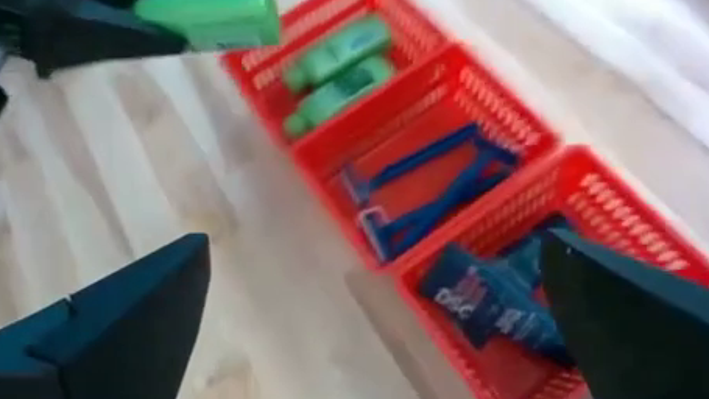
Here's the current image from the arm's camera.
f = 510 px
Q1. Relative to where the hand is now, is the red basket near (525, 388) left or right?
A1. right

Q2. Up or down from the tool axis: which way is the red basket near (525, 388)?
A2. down

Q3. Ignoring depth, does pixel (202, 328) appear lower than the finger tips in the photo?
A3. yes

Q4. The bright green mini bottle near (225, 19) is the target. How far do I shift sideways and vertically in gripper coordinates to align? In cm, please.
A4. left 7.0, up 3.8

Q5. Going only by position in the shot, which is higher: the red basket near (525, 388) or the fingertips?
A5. the fingertips

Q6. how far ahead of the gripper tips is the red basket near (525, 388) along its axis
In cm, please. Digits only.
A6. 15.7

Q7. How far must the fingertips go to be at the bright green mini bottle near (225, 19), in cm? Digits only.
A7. 19.8

